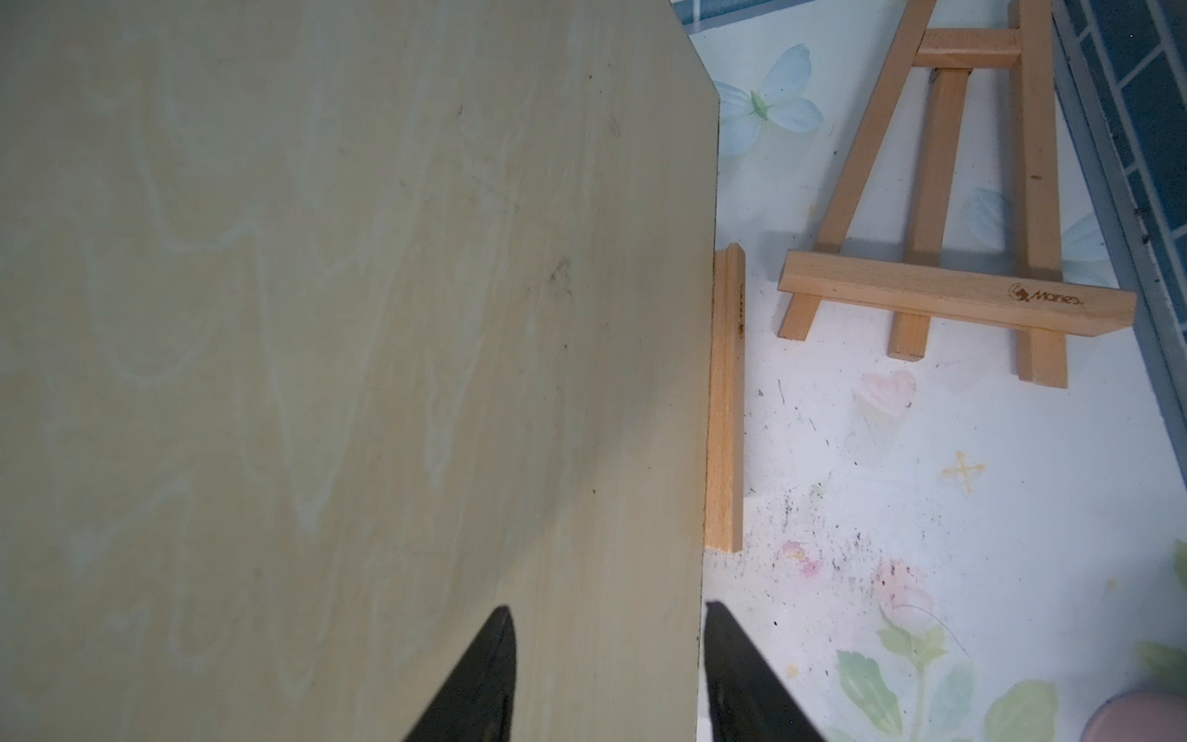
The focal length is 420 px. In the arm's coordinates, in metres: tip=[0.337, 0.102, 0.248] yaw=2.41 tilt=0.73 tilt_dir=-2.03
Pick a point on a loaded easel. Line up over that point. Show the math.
Loaded easel: at (725, 398)
Spot straight below the gripper: (661, 545)
Error right in the picture ~ 0.041 m
Error up in the picture ~ 0.084 m
Picture right, in the arm's axes = (cos(yaw), sin(yaw)) = (cos(2.41), sin(2.41)) = (-0.744, 0.668)
Picture up, in the arm's axes = (-sin(yaw), cos(yaw)) = (-0.668, -0.744)
Move = error right * picture right + error up * picture up = 0.041 * (-0.744, 0.668) + 0.084 * (-0.668, -0.744) = (-0.087, -0.035) m
New position = tip + move = (0.337, 0.102) + (-0.087, -0.035) = (0.250, 0.067) m
Length of the move = sqrt((-0.087)**2 + (-0.035)**2) = 0.094 m
Lined up before the move (within 0.02 m)? 0.094 >= 0.02, so no
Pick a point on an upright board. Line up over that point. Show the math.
Upright board: at (352, 321)
Spot straight below the gripper: (661, 545)
Error right in the picture ~ -0.066 m
Error up in the picture ~ 0.068 m
Picture right, in the arm's axes = (cos(yaw), sin(yaw)) = (cos(2.41), sin(2.41)) = (-0.744, 0.668)
Picture up, in the arm's axes = (-sin(yaw), cos(yaw)) = (-0.668, -0.744)
Move = error right * picture right + error up * picture up = -0.066 * (-0.744, 0.668) + 0.068 * (-0.668, -0.744) = (0.004, -0.095) m
New position = tip + move = (0.337, 0.102) + (0.004, -0.095) = (0.341, 0.007) m
Length of the move = sqrt(0.004**2 + (-0.095)**2) = 0.095 m
Lined up before the move (within 0.02 m)? 0.095 >= 0.02, so no
